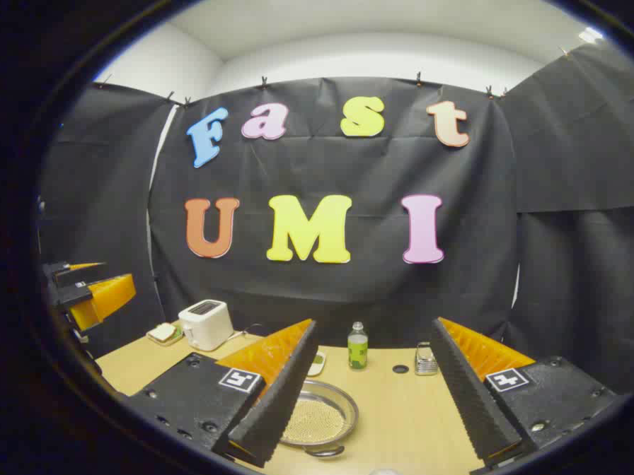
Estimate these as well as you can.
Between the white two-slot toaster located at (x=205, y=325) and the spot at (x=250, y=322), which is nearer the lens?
The white two-slot toaster located at (x=205, y=325)

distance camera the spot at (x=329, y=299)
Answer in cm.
~89.7 cm

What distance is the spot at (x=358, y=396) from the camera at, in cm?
~47.7 cm

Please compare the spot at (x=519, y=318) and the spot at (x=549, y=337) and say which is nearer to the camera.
The spot at (x=549, y=337)

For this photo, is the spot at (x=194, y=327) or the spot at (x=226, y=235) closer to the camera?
The spot at (x=194, y=327)

